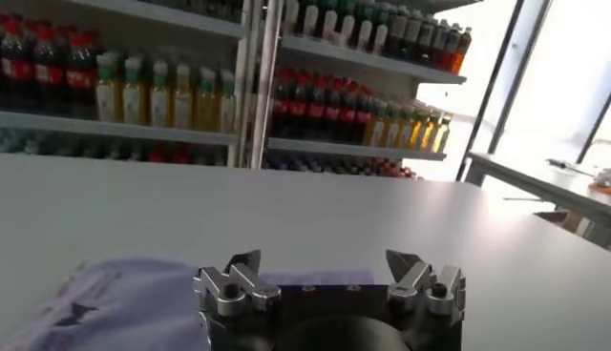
pixel (201,72) depth estimate: 40.9 inches
straight-line distance pixel (467,151) to pixel (389,120): 15.3 inches
depth gap pixel (441,90) vs pixel (587,286): 46.0 inches
pixel (467,151) vs pixel (20,107) nearer: pixel (20,107)
pixel (21,274) depth value: 10.6 inches
